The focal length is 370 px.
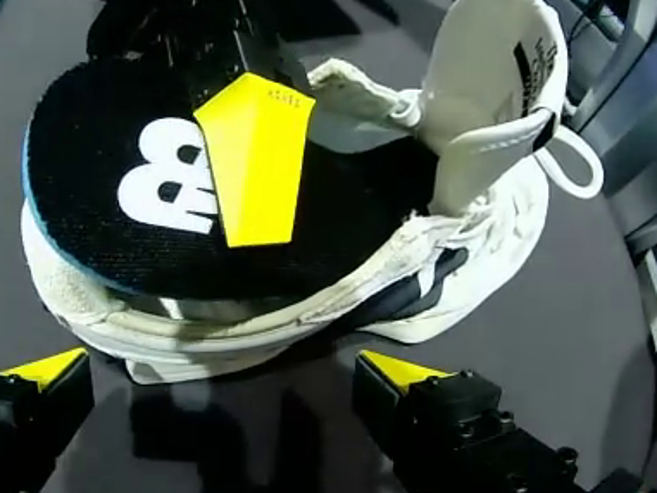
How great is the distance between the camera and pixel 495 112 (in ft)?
0.374

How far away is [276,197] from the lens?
85mm

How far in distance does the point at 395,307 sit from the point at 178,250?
0.098 m

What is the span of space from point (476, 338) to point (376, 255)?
0.155 m

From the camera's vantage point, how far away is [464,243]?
0.162m

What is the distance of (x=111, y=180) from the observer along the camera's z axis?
0.063 meters

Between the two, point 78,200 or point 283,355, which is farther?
point 283,355

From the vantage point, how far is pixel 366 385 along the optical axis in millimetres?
106

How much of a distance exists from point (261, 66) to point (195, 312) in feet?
0.242

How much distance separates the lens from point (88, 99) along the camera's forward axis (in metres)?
0.062

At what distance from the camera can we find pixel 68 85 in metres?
0.059

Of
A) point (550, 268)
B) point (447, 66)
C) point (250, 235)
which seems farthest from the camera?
point (550, 268)

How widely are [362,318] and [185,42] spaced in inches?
4.52

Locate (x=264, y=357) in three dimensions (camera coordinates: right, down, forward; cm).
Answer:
(-3.1, 5.8, 18.3)

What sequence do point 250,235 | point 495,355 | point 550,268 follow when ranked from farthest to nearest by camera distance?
point 550,268 → point 495,355 → point 250,235

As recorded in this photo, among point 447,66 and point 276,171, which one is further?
point 447,66

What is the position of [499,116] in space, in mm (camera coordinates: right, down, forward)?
(63, -43, 114)

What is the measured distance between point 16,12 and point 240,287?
48.6 centimetres

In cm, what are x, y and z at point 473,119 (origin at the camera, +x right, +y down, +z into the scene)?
(5.6, -4.5, 12.4)

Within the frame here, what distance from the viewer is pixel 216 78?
7.8cm

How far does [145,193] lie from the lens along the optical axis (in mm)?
69

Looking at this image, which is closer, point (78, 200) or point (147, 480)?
point (78, 200)

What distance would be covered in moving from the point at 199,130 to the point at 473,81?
93 millimetres
